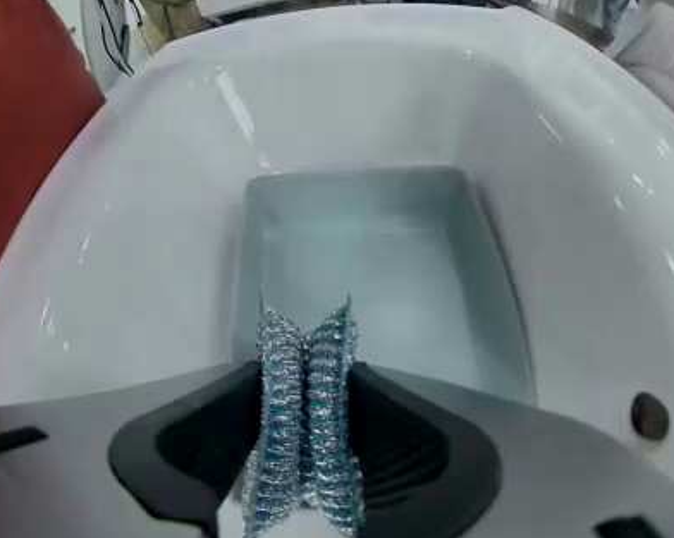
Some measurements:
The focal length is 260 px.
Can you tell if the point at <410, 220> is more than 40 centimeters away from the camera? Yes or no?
No.

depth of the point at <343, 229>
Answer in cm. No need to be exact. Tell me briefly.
From where the picture was taken, the point at <343, 229> is about 20 centimeters away.

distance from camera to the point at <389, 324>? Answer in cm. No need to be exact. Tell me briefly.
The range from the camera to the point at <389, 324> is 17 centimeters.

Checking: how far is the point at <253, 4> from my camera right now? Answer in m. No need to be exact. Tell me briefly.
The z-distance from the camera to the point at <253, 4> is 0.37 meters.

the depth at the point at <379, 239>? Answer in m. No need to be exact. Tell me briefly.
From the lens, the point at <379, 239> is about 0.19 meters away.

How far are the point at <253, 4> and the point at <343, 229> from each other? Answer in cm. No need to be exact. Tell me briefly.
A string stretched from the point at <253, 4> to the point at <343, 229> would measure 59 centimeters.

